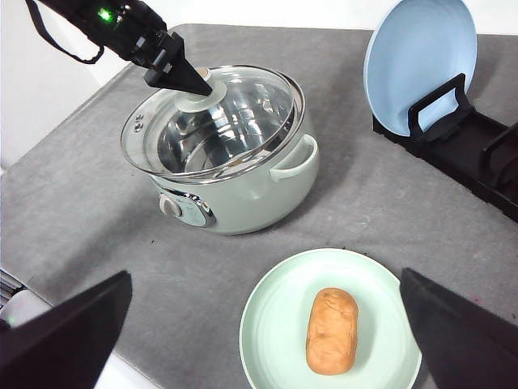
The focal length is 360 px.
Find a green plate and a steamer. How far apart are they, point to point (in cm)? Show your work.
Green plate: pixel (267, 323), depth ~ 44.5 cm
Steamer: pixel (243, 190), depth ~ 45.5 cm
Offset across the image ~ 16.5 cm
Depth offset = 45.5 - 44.5 = 1.0 cm
Total distance = sqrt(offset across the image**2 + depth offset**2) = sqrt(16.5**2 + 1.0**2) = 16.5 cm
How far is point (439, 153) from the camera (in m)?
0.527
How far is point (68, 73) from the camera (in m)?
1.501
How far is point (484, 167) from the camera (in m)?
0.475
